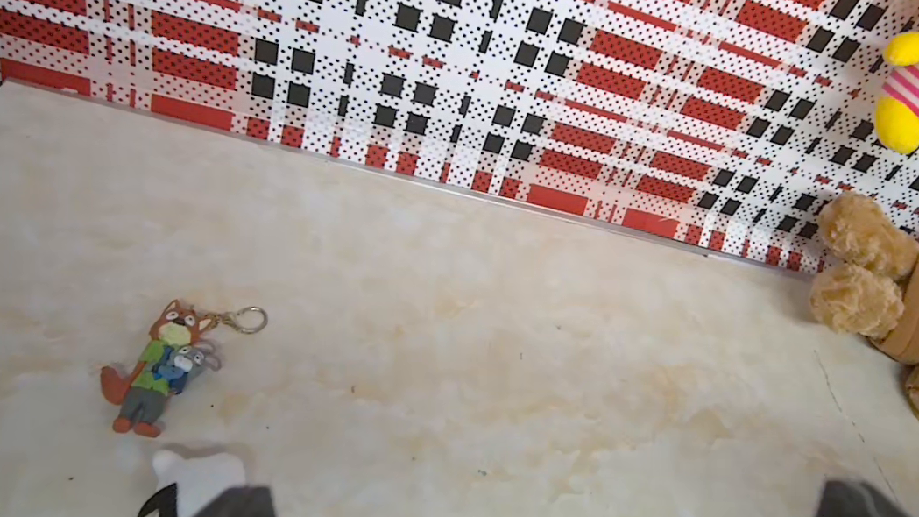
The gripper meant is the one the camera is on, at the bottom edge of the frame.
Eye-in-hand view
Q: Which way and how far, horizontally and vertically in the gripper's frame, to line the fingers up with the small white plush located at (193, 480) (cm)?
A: left 17.7 cm, down 17.5 cm
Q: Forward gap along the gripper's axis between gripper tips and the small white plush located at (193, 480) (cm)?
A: 14.1 cm
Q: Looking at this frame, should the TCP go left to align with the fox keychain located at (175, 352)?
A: yes
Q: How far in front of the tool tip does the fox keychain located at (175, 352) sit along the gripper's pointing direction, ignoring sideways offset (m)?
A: 0.208 m
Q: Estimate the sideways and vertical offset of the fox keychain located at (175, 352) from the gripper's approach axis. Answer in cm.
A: left 21.7 cm, down 15.6 cm
